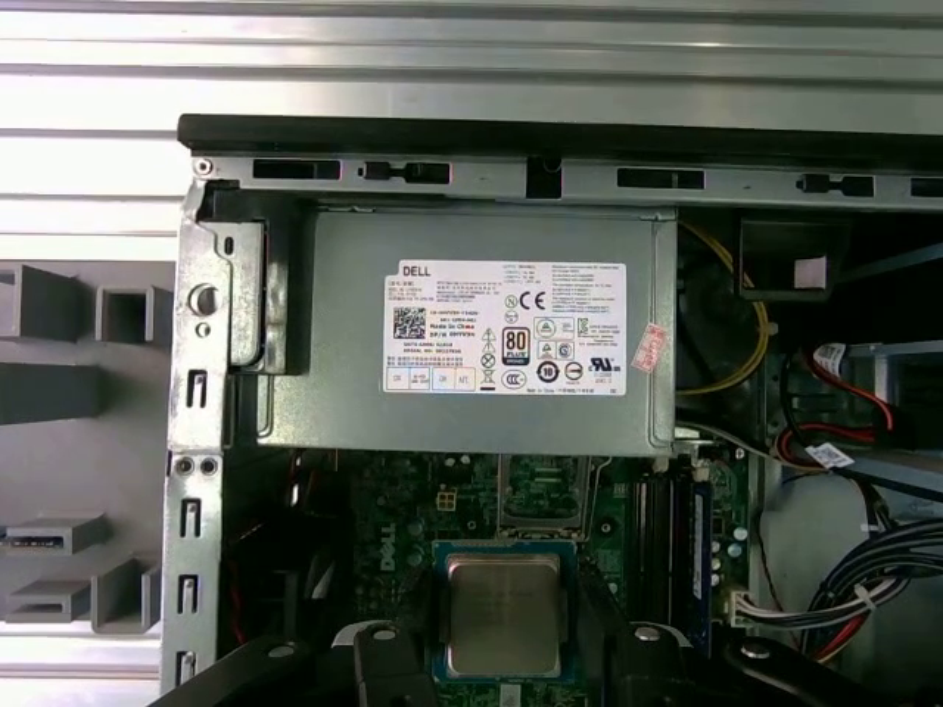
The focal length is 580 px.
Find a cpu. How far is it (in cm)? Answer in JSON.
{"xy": [504, 616], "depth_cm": 14.9}
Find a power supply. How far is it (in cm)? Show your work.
Location: (472, 332)
Edges: (309, 323), (670, 333)
Apparent size = √((670 − 309)² + (333 − 323)²) = 361 px
True size ≈ 11.5 cm
Depth = focal length × true size / apparent size = 580 × 11.5 / 361 = 18.5 cm
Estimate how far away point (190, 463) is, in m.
0.170
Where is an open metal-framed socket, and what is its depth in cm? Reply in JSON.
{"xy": [538, 500], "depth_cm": 32.6}
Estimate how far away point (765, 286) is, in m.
0.196
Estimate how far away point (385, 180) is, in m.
0.178
